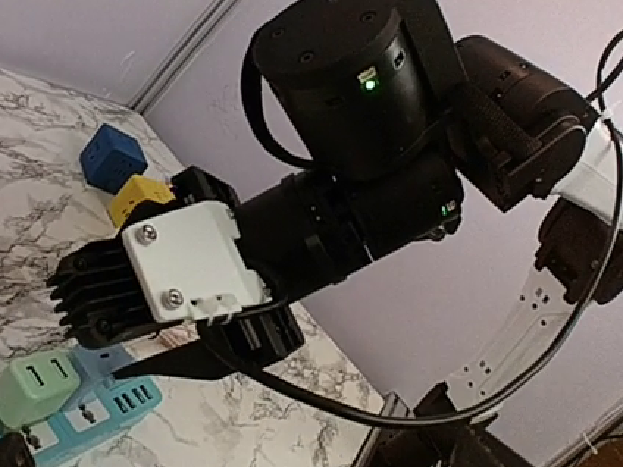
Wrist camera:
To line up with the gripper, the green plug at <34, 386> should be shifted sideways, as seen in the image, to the right.
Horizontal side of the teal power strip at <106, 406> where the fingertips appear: right
